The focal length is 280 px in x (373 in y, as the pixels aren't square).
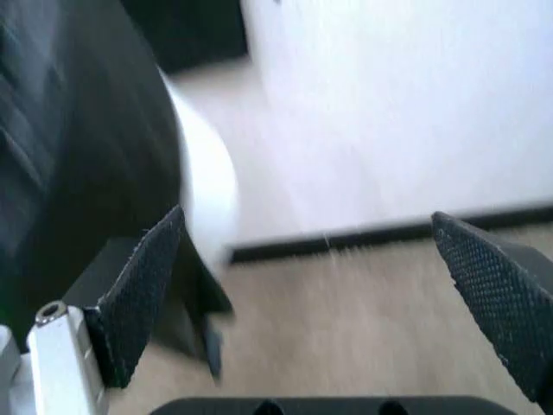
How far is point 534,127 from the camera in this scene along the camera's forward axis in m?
0.530

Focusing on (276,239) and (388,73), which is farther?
(276,239)

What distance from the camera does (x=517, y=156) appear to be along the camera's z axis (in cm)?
56.2

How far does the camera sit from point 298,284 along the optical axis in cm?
69.1

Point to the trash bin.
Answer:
(207, 185)

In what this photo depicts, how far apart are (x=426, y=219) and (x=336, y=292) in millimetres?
251

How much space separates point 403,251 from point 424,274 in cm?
6.4

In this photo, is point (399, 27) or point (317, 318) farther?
point (317, 318)

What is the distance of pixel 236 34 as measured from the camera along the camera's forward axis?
455 millimetres

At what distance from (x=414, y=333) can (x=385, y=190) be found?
231 millimetres

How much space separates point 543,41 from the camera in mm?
456

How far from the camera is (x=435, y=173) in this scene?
597 mm

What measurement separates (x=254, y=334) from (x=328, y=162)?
334mm

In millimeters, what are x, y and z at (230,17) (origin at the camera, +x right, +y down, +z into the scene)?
(-67, -226, 443)

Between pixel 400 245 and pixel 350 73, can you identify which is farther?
pixel 400 245

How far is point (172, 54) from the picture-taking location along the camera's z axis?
0.483 m

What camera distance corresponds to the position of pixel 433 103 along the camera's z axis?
1.712ft

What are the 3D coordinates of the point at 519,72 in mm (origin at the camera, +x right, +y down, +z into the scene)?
(432, -177, 483)
